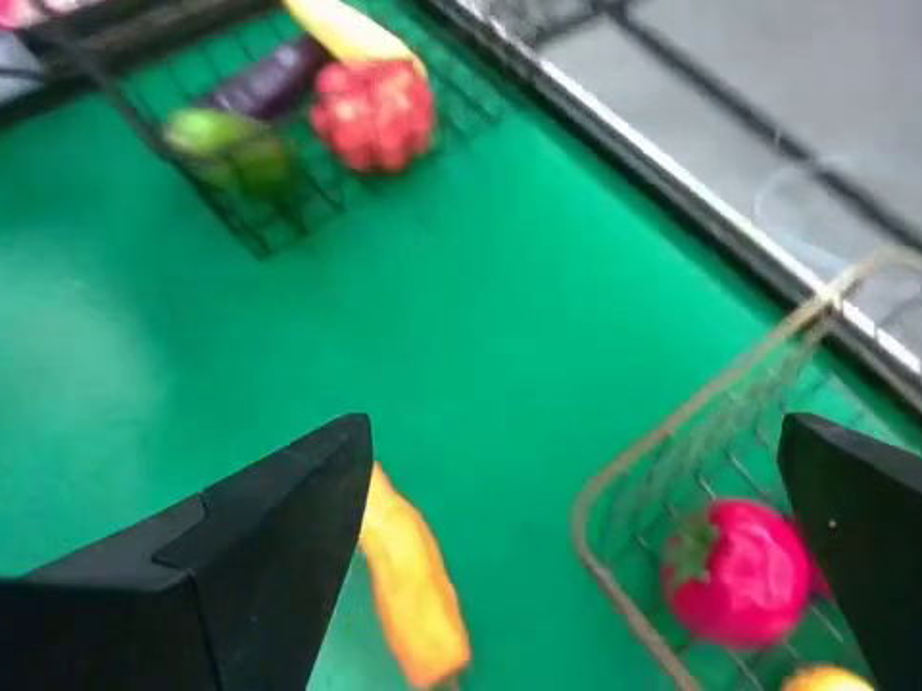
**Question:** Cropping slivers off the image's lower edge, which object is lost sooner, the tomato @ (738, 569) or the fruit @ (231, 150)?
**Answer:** The tomato.

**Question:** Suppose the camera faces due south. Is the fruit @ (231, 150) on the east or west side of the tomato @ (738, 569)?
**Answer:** East.

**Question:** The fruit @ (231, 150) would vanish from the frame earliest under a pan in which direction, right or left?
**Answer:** Right.

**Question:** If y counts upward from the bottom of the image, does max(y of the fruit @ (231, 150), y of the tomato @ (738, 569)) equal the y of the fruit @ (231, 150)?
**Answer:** Yes.

